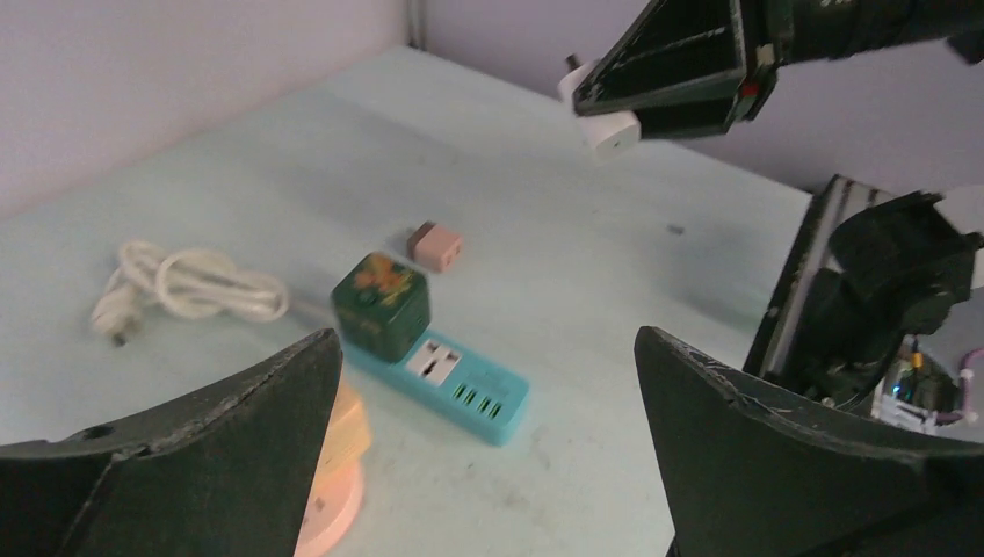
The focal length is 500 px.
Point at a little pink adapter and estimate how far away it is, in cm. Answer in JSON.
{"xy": [435, 244], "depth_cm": 49.6}
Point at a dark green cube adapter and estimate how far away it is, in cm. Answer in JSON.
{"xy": [382, 302], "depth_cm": 35.9}
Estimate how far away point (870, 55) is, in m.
0.570
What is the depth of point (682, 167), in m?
0.665
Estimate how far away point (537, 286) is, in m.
0.501
